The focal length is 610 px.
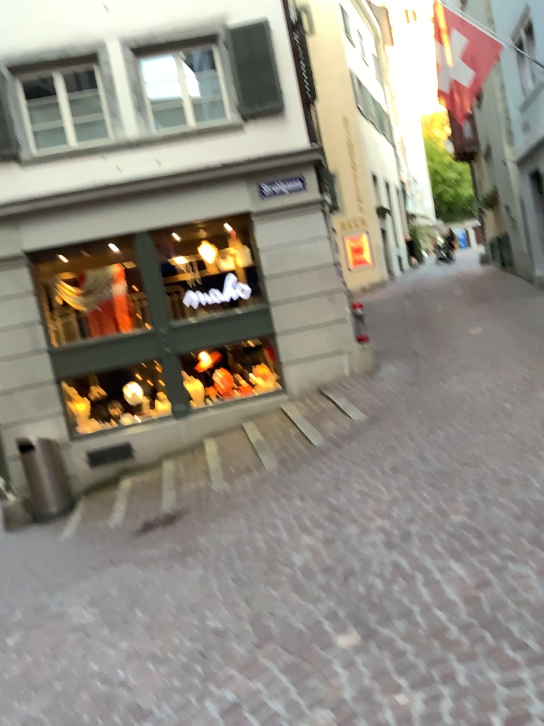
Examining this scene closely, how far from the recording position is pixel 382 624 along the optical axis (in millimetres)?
2861

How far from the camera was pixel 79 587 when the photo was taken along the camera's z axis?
187 inches

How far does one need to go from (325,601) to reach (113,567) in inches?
92.7

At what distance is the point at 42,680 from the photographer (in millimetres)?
3420

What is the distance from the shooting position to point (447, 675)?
235 centimetres

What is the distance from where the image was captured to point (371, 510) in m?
4.44

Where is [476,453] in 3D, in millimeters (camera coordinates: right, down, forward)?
(1666, 800, 4926)

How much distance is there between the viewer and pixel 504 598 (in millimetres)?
2752

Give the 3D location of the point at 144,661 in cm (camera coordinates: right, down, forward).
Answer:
(-67, 163, 325)

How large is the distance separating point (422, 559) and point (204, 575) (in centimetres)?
161

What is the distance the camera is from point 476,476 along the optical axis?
4.45 metres

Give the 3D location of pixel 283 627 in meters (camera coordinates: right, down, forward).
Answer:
(0.07, 1.40, 3.13)

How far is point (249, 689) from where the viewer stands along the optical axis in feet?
8.72

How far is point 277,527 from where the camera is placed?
4.78 m
